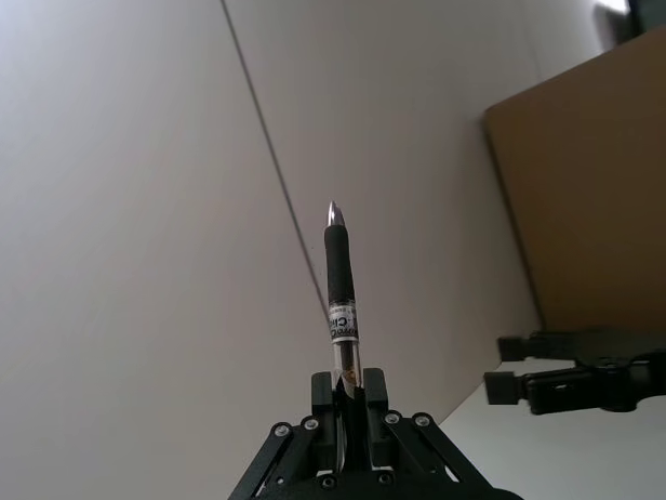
less depth (the point at 537,41 vs the point at 316,337) ... the point at 316,337
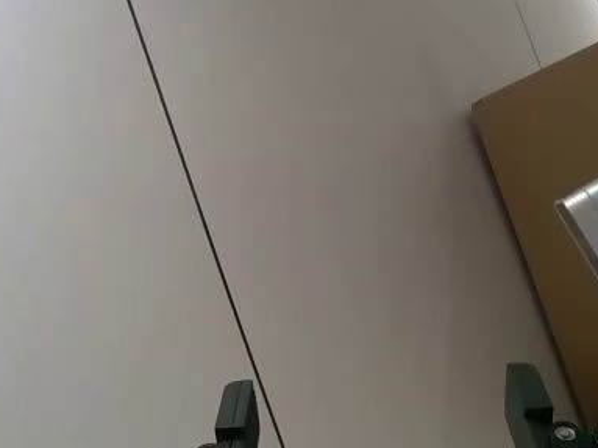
less depth (the point at 327,80 vs the point at 553,46) ... the point at 327,80
